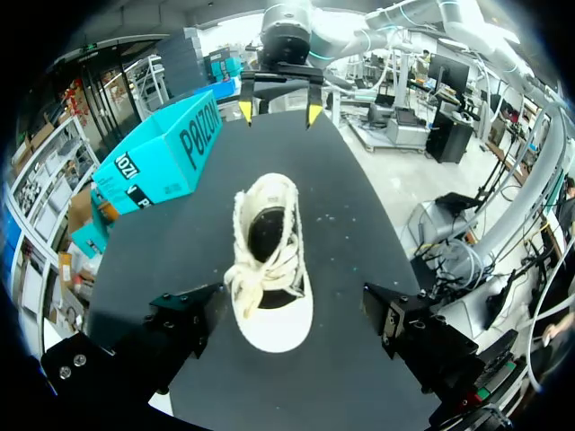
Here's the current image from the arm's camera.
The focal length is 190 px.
how far the spot at pixel (449,153) from the spot at pixel (158,238)
(in meters)
about 2.437 metres
how far the spot at pixel (274,89) from the spot at pixel (303,136)
(in meters)
about 0.848 metres
how far the spot at pixel (299,83) from the spot at pixel (195,102)
(in meters)
about 0.846 metres
